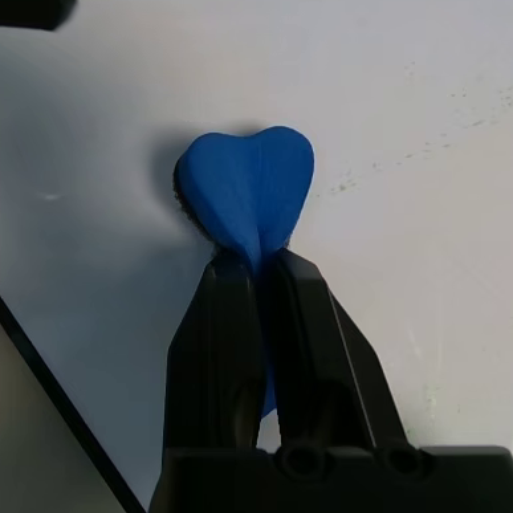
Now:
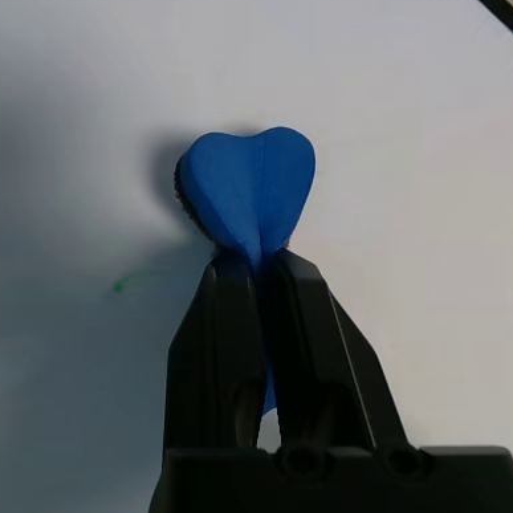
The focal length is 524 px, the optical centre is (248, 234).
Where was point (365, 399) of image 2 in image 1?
on the gripper
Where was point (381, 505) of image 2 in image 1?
on the gripper
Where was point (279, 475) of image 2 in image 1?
on the gripper
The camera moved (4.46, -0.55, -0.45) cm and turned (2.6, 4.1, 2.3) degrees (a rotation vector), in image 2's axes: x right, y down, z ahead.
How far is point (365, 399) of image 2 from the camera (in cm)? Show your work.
Same point in image 1: it moves with the camera, so can't triangulate
Depth ~ 8.5 cm
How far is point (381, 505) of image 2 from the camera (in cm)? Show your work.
Same point in image 1: it moves with the camera, so can't triangulate
Depth ~ 6.3 cm
